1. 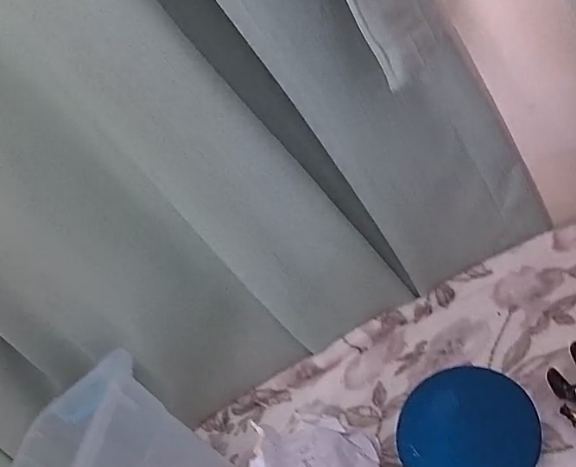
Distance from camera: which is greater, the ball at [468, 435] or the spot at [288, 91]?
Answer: the spot at [288, 91]
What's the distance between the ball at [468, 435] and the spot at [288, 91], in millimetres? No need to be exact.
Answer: 240 mm
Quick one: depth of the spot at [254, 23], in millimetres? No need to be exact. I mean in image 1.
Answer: 323 mm
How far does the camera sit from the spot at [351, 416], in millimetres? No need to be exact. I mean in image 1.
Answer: 420 mm
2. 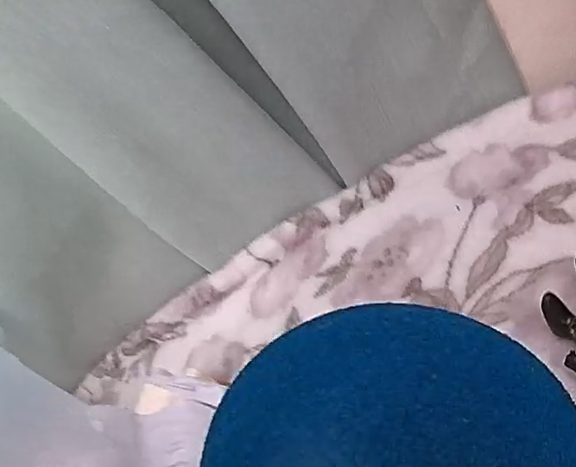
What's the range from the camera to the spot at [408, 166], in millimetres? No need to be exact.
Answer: 331 mm
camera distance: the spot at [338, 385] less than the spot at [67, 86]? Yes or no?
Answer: yes
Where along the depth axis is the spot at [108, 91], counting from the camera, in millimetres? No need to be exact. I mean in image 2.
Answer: 266 mm
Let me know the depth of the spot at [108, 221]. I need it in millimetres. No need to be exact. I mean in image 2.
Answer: 353 mm
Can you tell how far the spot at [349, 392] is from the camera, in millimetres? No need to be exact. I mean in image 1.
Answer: 443 mm
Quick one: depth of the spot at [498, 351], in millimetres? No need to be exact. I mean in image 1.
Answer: 358 mm
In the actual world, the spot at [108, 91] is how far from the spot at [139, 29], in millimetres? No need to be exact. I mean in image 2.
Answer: 38 mm
